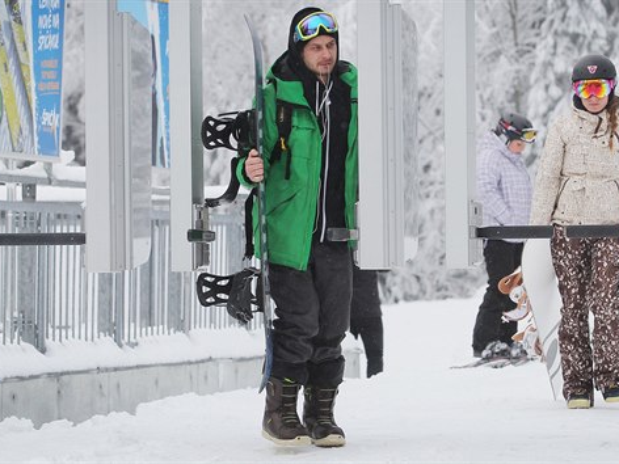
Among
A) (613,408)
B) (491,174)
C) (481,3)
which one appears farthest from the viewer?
(481,3)

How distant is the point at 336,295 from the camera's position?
12.5 metres

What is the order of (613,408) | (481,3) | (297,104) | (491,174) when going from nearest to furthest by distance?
(297,104), (613,408), (491,174), (481,3)

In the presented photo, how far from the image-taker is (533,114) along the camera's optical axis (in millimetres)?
50087

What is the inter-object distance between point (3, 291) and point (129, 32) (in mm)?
4309

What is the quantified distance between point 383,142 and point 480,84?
137 feet

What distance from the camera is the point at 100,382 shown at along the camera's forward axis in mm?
17260

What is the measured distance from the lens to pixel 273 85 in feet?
40.6

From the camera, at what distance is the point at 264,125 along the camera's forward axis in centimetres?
1231

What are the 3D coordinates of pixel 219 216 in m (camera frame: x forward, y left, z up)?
(21.76, 0.64, 0.11)

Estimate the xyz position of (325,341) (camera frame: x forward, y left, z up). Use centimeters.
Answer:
(1258, -7, -45)

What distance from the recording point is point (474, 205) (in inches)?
453

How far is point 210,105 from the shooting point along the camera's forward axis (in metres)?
51.0

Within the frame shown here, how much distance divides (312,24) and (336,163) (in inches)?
22.5

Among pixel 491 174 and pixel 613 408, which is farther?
pixel 491 174

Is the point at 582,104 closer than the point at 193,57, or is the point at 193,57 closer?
the point at 193,57

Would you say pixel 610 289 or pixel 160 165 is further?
pixel 160 165

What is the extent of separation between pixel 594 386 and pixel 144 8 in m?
7.76

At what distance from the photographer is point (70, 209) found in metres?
17.3

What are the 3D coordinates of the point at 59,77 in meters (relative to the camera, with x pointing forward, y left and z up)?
(21.55, 1.75, 1.08)

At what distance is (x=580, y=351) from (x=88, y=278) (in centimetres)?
399

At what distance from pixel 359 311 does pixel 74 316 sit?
18.6ft

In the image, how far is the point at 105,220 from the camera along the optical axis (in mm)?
11957
